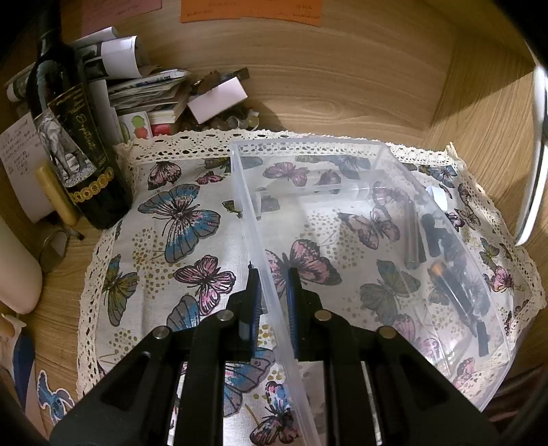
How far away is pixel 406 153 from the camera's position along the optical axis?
1.056 ft

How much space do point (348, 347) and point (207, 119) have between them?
10.70 inches

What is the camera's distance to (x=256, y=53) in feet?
0.787

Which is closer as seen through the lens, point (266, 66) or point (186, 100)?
point (186, 100)

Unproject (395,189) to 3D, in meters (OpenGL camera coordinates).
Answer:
(0.124, 0.033, -0.186)

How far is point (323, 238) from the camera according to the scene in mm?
200

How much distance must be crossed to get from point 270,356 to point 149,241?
151 millimetres

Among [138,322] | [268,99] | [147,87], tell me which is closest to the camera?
[138,322]

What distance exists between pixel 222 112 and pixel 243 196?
178mm

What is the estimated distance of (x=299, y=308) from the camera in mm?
82

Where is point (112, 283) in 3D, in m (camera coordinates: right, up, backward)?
(-0.150, -0.057, -0.148)

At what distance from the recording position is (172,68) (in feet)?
0.744

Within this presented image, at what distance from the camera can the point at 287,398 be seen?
0.356ft

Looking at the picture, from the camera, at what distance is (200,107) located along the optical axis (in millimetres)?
226

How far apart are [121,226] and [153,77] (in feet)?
0.555

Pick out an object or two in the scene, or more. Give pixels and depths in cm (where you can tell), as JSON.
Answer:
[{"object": "dark wine bottle", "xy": [69, 137]}, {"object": "metal tube", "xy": [411, 237]}, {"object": "butterfly cloth", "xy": [178, 220], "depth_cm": 19.8}, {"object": "clear plastic box", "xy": [346, 165]}]

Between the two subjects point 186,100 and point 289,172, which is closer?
point 289,172

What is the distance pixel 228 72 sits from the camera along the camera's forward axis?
0.256 m
